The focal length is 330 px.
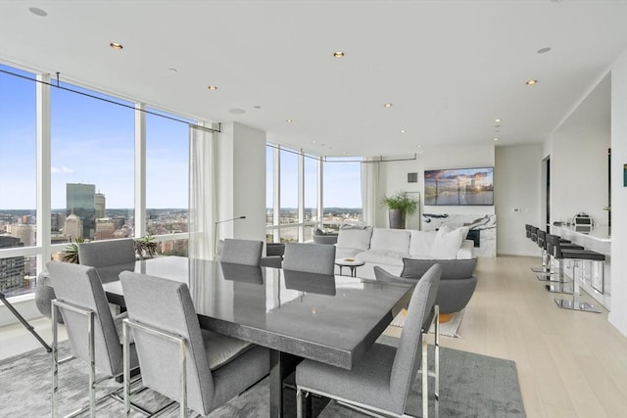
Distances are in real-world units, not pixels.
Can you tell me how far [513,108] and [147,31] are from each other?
5.09 m

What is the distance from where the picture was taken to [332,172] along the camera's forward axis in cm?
1050

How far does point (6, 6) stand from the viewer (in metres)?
2.46

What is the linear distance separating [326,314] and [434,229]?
304 inches

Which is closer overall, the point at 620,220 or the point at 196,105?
the point at 620,220

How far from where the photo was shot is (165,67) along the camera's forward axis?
141 inches

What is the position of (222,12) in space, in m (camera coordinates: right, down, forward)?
(-0.70, -1.53, 2.55)

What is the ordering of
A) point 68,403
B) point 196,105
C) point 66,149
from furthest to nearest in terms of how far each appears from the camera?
1. point 196,105
2. point 66,149
3. point 68,403

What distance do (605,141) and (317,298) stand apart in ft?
21.8

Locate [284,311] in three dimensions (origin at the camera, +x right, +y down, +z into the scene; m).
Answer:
(-0.14, 0.50, 1.58)

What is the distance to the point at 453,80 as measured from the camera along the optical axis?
3.98 meters

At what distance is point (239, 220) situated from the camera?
6.20 meters

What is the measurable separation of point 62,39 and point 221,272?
2.60 m

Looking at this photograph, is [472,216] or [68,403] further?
[472,216]

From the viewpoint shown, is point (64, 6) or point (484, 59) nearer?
point (64, 6)

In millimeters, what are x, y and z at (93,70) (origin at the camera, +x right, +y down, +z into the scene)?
(-2464, -1548, 3674)

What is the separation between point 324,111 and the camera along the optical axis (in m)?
5.34

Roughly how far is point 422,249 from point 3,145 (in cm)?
584

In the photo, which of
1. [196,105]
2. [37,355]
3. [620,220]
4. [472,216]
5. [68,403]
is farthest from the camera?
[472,216]

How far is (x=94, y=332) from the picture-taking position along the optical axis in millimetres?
1712

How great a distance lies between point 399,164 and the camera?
1029 centimetres

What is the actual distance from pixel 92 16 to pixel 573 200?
7.49 metres

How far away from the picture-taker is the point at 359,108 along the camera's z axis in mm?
5180
